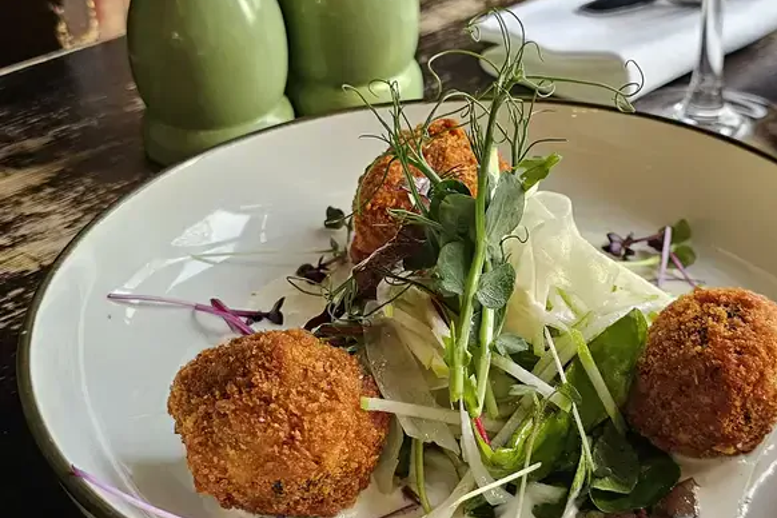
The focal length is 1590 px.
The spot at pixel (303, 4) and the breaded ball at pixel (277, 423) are 20 cm apart.
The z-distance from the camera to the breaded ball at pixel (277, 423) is 42 cm.
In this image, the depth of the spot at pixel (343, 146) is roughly 54 cm.
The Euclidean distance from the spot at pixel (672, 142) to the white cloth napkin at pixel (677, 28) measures 11 cm.
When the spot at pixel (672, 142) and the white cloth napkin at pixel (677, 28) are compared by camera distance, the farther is the white cloth napkin at pixel (677, 28).
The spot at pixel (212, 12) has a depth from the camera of 53 cm.
